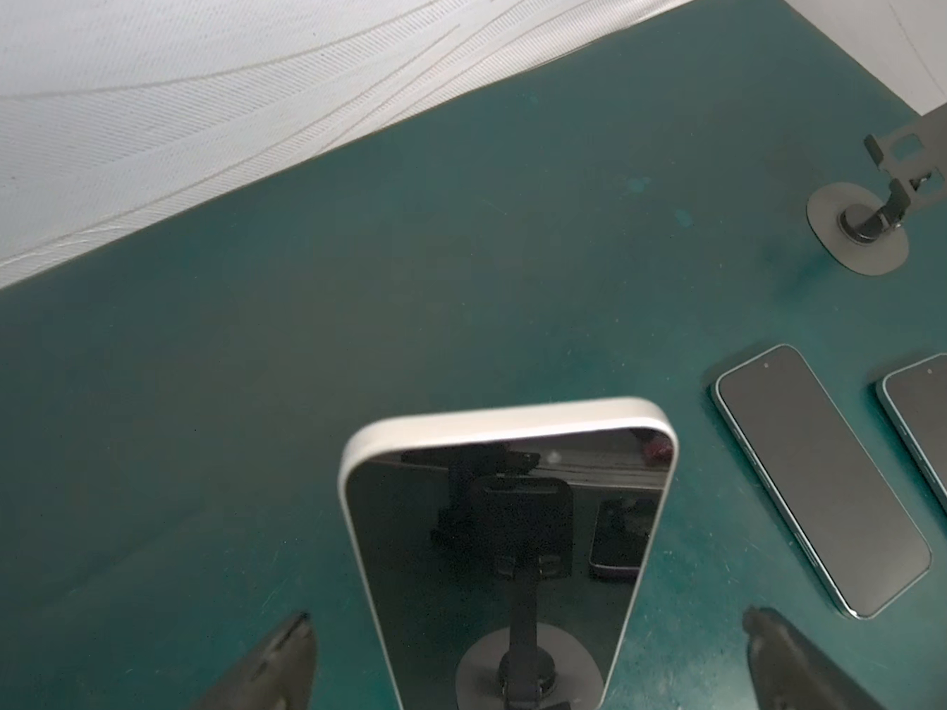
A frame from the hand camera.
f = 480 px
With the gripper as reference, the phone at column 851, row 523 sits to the right.
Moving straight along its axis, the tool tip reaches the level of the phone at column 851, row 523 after 14.7 cm.
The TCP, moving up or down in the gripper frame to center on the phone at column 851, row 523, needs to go 11.1 cm down.
